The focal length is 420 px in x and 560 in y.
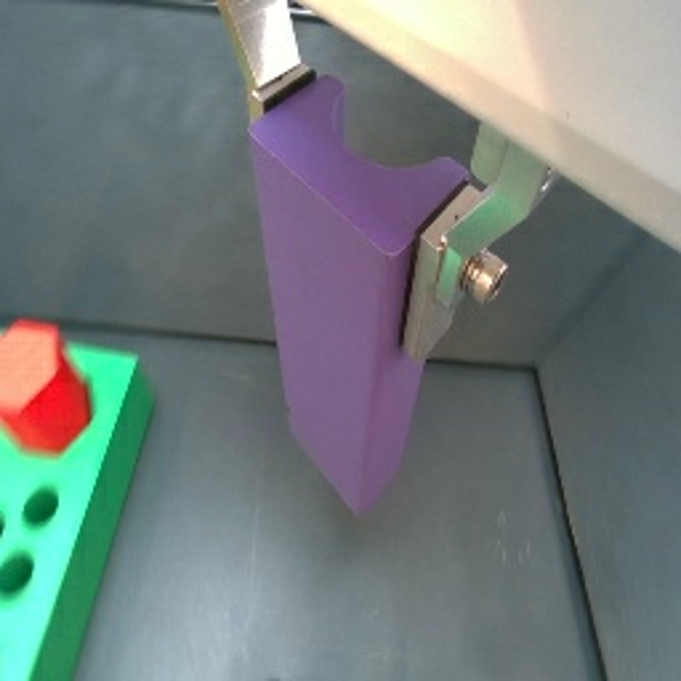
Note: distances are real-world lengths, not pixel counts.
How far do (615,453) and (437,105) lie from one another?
256mm

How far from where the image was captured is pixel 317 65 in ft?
1.133

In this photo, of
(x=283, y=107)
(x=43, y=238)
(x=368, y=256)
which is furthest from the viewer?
(x=43, y=238)

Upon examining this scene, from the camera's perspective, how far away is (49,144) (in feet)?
1.164

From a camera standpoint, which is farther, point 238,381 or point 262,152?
point 238,381

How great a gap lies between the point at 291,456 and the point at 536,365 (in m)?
0.238

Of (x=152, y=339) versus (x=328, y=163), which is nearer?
(x=328, y=163)

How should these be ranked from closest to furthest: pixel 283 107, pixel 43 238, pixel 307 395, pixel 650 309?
pixel 283 107 < pixel 307 395 < pixel 650 309 < pixel 43 238

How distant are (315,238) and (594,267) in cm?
34.8

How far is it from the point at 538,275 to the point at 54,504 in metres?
0.415

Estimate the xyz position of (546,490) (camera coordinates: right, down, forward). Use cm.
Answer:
(18.1, 9.6, 34.9)

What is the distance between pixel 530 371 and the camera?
1.310 feet

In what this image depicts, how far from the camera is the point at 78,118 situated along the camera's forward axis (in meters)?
0.351

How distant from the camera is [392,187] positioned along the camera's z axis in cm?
11.5

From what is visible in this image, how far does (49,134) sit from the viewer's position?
353 mm

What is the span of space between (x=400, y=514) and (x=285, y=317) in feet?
0.690

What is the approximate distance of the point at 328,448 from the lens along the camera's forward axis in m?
0.212

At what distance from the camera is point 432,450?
0.358 meters

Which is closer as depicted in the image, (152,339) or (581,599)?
(581,599)

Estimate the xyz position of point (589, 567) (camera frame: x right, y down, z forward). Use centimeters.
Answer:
(19.2, 12.8, 30.8)

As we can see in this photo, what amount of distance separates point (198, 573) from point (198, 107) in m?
0.282

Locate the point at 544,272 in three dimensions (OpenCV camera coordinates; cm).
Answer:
(19.2, -4.6, 37.5)

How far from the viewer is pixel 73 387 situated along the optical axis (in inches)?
10.91
